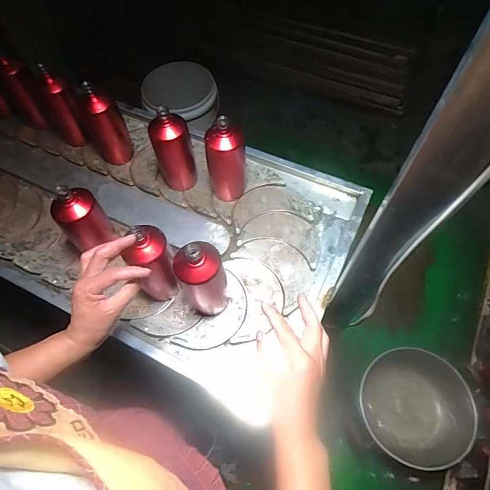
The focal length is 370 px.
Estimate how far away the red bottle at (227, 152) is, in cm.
80.0
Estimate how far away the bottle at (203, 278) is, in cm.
67.9
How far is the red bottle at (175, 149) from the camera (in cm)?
82.6
